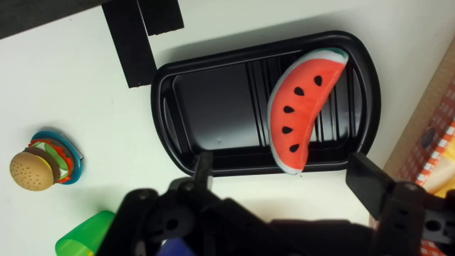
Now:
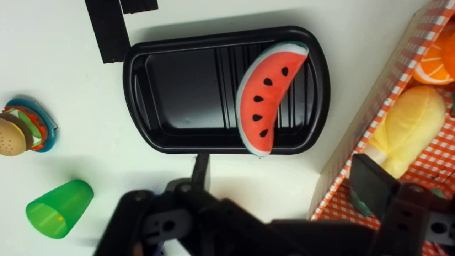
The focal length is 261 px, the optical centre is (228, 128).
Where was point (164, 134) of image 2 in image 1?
[195, 157]
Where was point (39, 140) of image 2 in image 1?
[66, 172]
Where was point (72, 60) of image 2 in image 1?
[97, 88]
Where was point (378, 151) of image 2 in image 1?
[448, 160]
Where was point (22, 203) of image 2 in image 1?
[50, 241]
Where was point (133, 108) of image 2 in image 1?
[162, 132]
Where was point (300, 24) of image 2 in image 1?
[340, 27]
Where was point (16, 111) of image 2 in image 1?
[42, 144]
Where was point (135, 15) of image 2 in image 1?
[160, 36]
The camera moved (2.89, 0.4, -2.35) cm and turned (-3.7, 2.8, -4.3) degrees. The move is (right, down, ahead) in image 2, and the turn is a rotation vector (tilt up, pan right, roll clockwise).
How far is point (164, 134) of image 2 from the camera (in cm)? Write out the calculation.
In image 1: (195, 157)
Lens distortion: small
Corrected for the turn = (195, 157) rotated by (3.7, -2.8, 4.3) degrees = (181, 137)
Parallax in x = 181 − 164 = 17 px
Pixels from centre = 181 − 228 = -47 px
Depth = (focal length × move right − pixels from centre × move ahead) / parallax = (261 × 2.89 − (-47) × (-2.35)) / 17 = (754.29 − 110.45) / 17 = 643.84 / 17 = 37.9 cm
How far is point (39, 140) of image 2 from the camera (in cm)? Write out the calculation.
In image 1: (66, 172)
Lens distortion: small
Corrected for the turn = (66, 172) rotated by (3.7, -2.8, 4.3) degrees = (47, 143)
Parallax in x = 47 − 39 = 8 px, too small to triangulate
Estimated depth ≈ 42.7 cm
